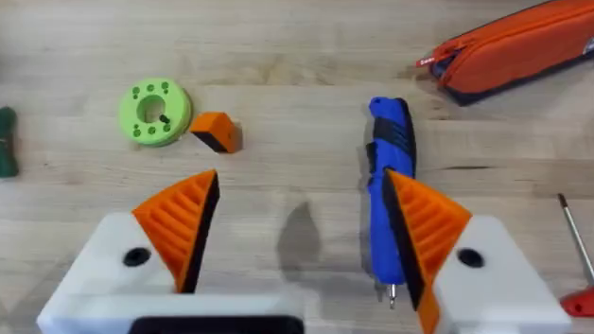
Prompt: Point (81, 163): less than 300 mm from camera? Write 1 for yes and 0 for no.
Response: 0

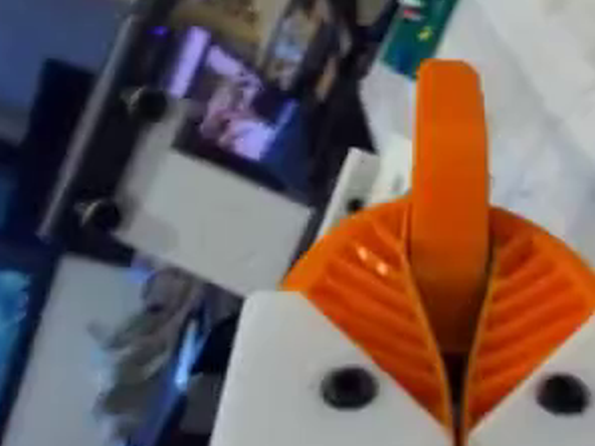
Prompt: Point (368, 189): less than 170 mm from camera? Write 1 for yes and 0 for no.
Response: 0

